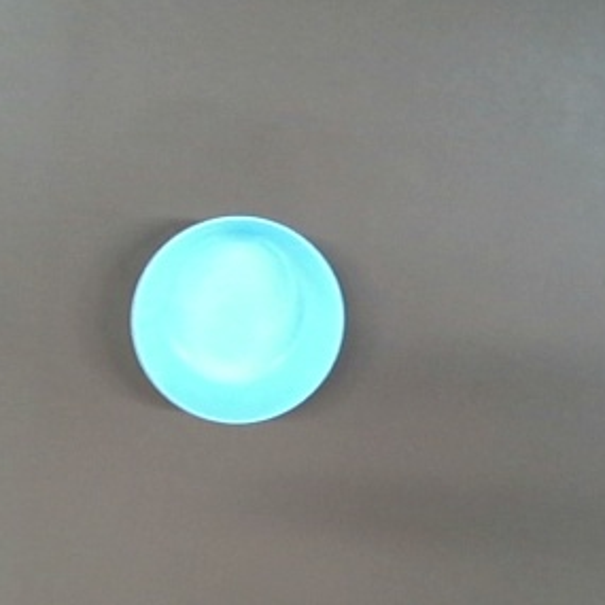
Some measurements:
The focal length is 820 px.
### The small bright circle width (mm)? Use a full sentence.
In reality, the small bright circle is 124 mm wide.

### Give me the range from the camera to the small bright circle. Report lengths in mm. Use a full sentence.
The camera depth at the small bright circle is 507 mm.

